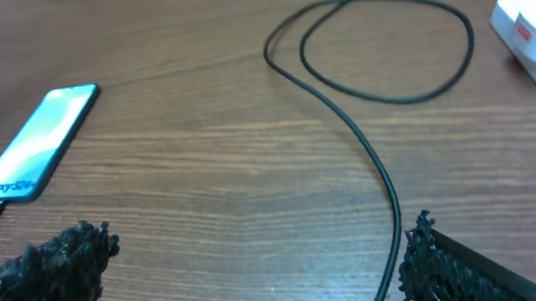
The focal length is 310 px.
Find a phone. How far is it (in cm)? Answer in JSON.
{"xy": [14, 181], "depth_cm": 30.4}
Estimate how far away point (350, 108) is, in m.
0.287
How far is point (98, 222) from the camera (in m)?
0.262
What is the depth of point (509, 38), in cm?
28.9
